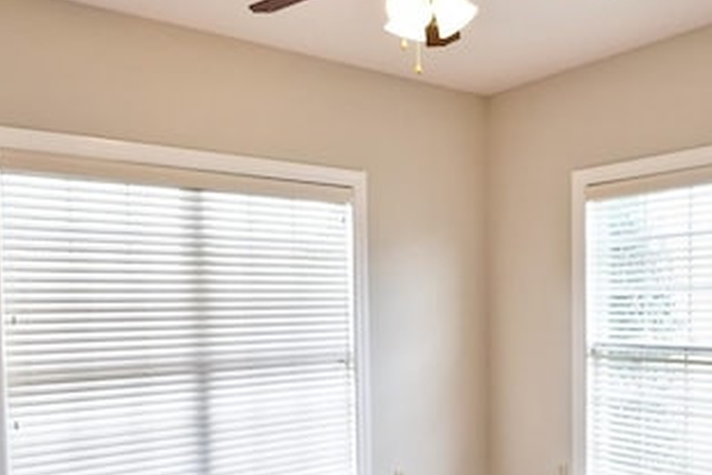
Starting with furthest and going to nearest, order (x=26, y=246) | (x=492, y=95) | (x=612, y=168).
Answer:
(x=492, y=95) > (x=612, y=168) > (x=26, y=246)

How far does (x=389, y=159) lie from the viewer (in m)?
4.18

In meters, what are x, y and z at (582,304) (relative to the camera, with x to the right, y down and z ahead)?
(1.25, 0.37, 3.97)

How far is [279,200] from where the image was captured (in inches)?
147

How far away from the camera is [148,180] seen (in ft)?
11.0

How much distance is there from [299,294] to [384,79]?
1.33 metres

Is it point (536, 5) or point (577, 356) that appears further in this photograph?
point (577, 356)

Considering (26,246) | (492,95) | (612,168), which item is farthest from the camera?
(492,95)

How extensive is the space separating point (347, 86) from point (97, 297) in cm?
173

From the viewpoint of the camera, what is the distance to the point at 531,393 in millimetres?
4237

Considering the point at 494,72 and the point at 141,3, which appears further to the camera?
the point at 494,72

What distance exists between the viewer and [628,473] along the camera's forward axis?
145 inches

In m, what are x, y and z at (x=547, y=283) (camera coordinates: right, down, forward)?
(1.12, 0.27, 4.18)

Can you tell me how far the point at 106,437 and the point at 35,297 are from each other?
0.66 m

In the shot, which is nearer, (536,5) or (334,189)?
(536,5)

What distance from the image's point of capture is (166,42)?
11.4ft

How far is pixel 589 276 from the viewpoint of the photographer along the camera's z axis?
3.96 metres

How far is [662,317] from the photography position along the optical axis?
3604 mm

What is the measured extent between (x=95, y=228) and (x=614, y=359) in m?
2.66

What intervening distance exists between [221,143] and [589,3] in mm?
1764

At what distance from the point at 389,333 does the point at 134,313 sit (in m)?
1.43

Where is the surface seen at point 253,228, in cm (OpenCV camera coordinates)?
(-49, -3, 365)

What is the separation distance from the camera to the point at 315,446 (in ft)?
12.3
